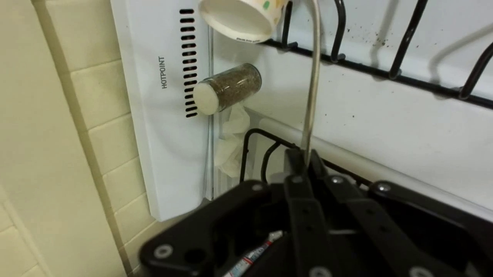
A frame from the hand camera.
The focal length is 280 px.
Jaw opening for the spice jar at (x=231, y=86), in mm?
41mm.
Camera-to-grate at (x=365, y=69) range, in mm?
297mm.
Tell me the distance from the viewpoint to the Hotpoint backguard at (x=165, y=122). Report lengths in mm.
415mm.
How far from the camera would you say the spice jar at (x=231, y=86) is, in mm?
331mm.
